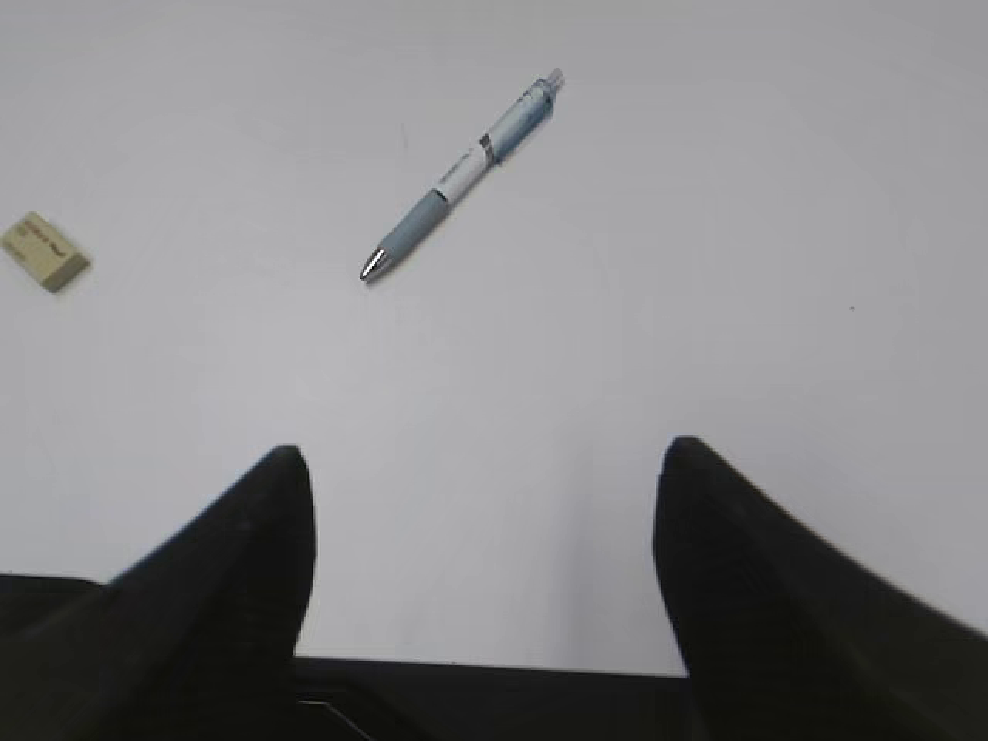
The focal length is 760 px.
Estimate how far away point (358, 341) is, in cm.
33.4
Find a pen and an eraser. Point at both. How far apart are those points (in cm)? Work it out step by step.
Pen: pixel (533, 107), depth: about 36.4 cm
Eraser: pixel (33, 240), depth: about 33.6 cm
Offset across the image: about 23.1 cm
Depth offset = 36.4 - 33.6 = 2.8 cm
Total distance = sqrt(offset across the image^2 + depth offset^2) = sqrt(23.1^2 + 2.8^2) = 23.3 cm
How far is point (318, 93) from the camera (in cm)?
37.5
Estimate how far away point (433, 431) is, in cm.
32.1
